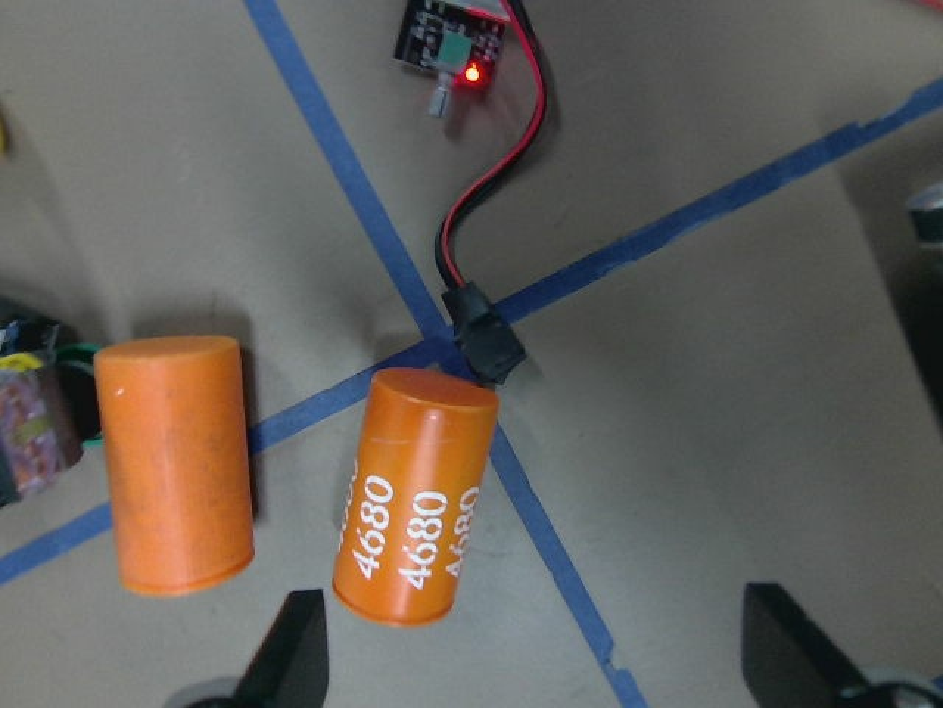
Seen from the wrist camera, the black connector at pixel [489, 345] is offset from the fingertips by 0.008 m left.
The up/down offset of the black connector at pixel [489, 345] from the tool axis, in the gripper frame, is 0.051 m up.
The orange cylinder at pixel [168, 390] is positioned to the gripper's left.
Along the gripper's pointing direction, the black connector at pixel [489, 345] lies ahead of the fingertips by 0.094 m.
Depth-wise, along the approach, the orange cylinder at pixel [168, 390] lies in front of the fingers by 0.066 m.
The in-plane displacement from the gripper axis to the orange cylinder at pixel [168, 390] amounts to 0.113 m left and 0.039 m up.
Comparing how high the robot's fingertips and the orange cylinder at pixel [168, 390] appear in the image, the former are lower.
